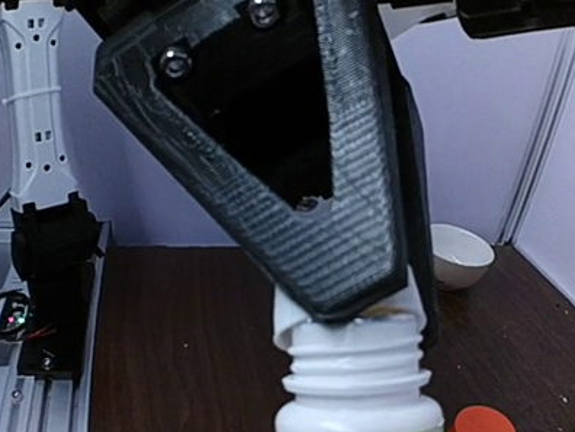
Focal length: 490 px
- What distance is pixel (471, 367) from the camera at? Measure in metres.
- 0.542 metres
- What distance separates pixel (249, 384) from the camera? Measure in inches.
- 19.0 inches
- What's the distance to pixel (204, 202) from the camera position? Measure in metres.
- 0.089 metres
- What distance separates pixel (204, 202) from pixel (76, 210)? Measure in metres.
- 0.413 metres
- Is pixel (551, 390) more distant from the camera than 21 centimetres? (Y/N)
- Y
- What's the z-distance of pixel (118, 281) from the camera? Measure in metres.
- 0.601 metres
